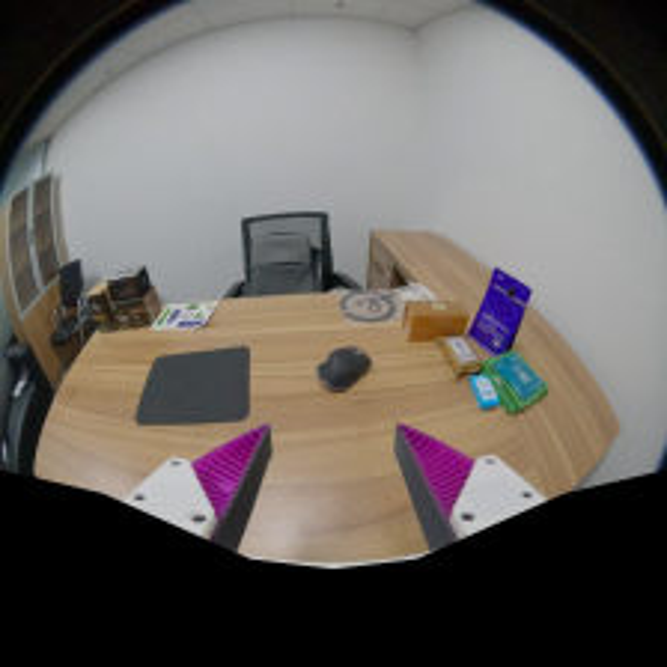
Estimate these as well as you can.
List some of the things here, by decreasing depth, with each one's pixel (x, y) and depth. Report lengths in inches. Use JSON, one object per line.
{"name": "wooden cabinet", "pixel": [382, 269], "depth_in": 50.1}
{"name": "black mesh office chair", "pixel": [290, 251], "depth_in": 42.8}
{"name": "orange cardboard box", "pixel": [424, 320], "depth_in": 22.6}
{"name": "purple package", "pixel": [495, 326], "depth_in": 21.8}
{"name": "black computer mouse", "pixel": [343, 367], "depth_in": 19.1}
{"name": "black mouse pad", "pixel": [206, 385], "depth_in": 19.0}
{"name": "small blue packet", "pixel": [513, 370], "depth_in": 18.6}
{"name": "small blue packet", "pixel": [480, 385], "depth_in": 18.3}
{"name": "green packet", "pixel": [519, 388], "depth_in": 17.2}

